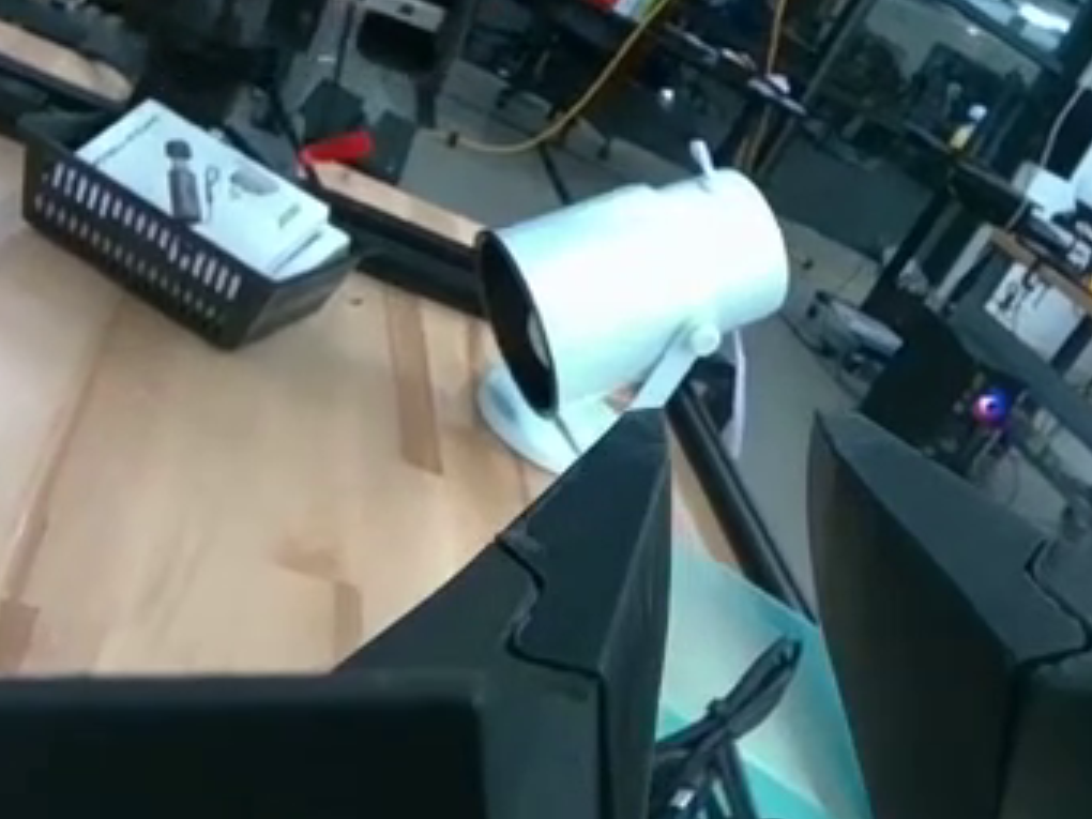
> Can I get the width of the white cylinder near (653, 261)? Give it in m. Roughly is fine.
Roughly 0.09 m.
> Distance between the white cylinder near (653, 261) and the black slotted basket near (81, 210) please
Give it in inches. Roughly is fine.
Roughly 11 in.
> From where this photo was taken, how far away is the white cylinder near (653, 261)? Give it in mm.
Roughly 552 mm.
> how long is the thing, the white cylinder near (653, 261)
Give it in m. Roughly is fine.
Roughly 0.17 m.
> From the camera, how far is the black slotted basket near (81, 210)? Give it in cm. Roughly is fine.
Roughly 50 cm.
